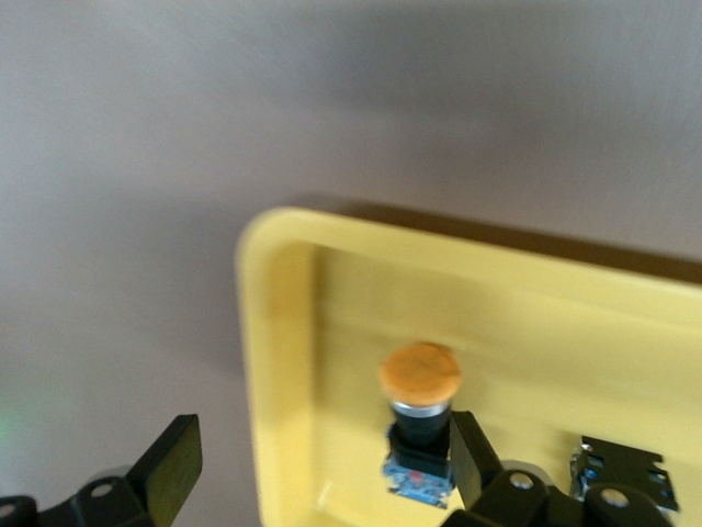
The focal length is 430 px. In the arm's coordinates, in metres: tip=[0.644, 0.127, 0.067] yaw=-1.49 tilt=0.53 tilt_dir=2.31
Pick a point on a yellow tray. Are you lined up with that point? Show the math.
Yellow tray: pixel (572, 350)
Spot straight below the gripper: (384, 332)
Gap right in the picture ≈ 0.085 m
Gap up in the picture ≈ 0.012 m, after correcting for the viewing angle (in raw pixels, the point is below the landing spot)
Picture right, in the arm's axes = (cos(yaw), sin(yaw)) = (cos(-1.49), sin(-1.49)) = (0.081, -0.997)
Picture up, in the arm's axes = (-sin(yaw), cos(yaw)) = (0.997, 0.081)
Move = gap right * picture right + gap up * picture up = 0.085 * (0.081, -0.997) + 0.012 * (0.997, 0.081) = (0.019, -0.084) m
New position = tip + move = (0.644, 0.127) + (0.019, -0.084) = (0.663, 0.043) m
Distance to move = sqrt(0.019^2 + (-0.084)^2) = 0.086 m
Lined up (within 0.02 m)? 0.086 >= 0.02, so no
